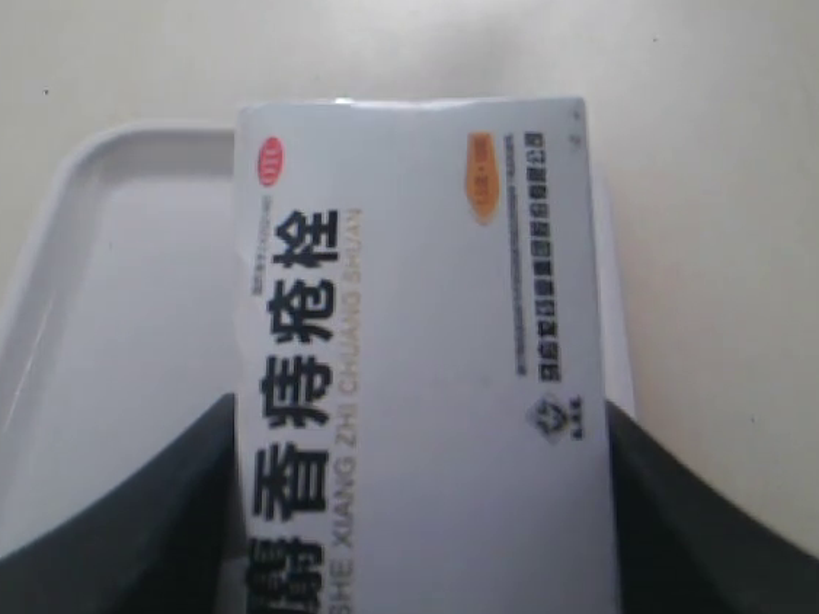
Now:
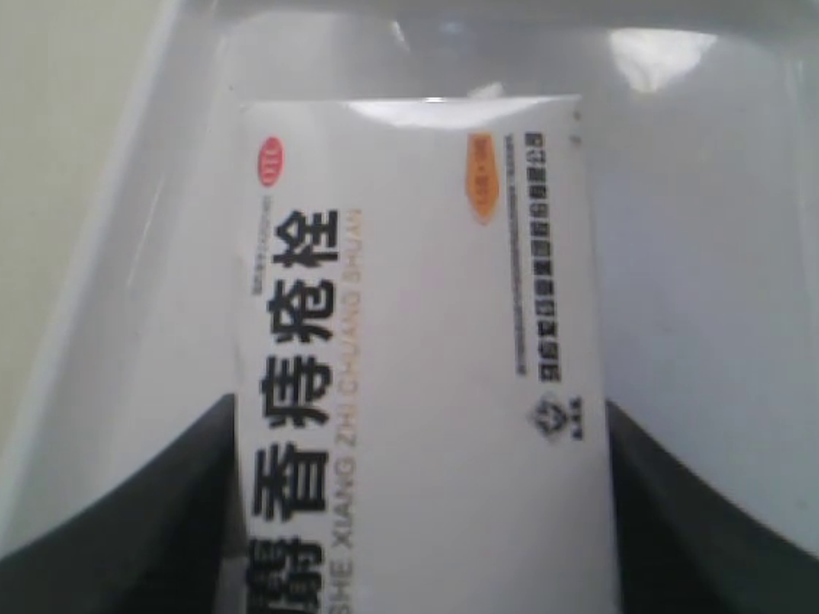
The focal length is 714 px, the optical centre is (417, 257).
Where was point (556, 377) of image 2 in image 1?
moved
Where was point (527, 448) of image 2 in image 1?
moved
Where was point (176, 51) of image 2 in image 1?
[62, 216]
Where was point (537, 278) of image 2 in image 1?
moved
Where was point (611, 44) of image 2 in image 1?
hidden
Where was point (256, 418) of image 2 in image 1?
moved
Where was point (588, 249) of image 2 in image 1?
moved
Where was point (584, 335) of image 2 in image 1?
moved
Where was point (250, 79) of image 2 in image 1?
[126, 235]
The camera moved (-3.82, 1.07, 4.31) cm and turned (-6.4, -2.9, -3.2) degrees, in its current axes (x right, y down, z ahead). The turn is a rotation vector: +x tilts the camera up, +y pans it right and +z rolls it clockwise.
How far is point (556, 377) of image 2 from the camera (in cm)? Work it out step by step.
Same point in image 1: it moved, so can't triangulate
Depth ≈ 9.3 cm
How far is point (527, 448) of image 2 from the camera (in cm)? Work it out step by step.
Same point in image 1: it moved, so can't triangulate
Depth ≈ 9.0 cm
